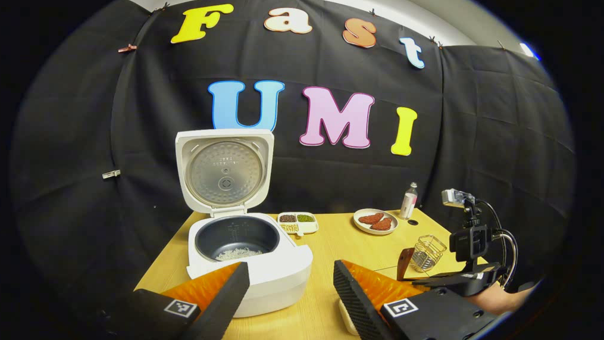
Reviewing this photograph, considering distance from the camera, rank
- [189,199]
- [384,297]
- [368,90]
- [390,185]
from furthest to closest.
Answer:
1. [390,185]
2. [368,90]
3. [189,199]
4. [384,297]

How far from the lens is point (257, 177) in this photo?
0.48m

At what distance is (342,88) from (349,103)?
0.08 metres

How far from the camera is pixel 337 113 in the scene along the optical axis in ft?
2.59

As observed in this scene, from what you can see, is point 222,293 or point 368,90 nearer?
point 222,293

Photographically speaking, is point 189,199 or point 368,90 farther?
point 368,90

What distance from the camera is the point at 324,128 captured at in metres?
0.79

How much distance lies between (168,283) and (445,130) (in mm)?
1487

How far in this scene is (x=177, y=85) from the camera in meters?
0.61

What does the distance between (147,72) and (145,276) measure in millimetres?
930

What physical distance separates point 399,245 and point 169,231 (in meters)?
1.05

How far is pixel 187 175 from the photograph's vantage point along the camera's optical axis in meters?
0.38

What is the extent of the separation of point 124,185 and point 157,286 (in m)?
0.65

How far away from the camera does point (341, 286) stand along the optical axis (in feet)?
0.37

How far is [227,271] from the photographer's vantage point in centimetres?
11.6

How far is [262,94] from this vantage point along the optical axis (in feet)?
2.31

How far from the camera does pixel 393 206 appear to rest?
3.180 feet

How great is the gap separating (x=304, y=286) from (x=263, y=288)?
4.16 inches

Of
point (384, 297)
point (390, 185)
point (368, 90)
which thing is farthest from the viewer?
point (390, 185)

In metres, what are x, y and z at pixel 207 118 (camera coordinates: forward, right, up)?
(0.681, -0.379, 0.245)

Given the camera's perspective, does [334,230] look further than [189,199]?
Yes

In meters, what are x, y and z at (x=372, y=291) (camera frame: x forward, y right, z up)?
(0.087, 0.045, -0.082)

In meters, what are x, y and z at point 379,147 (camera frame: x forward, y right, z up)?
(0.868, 0.377, 0.126)
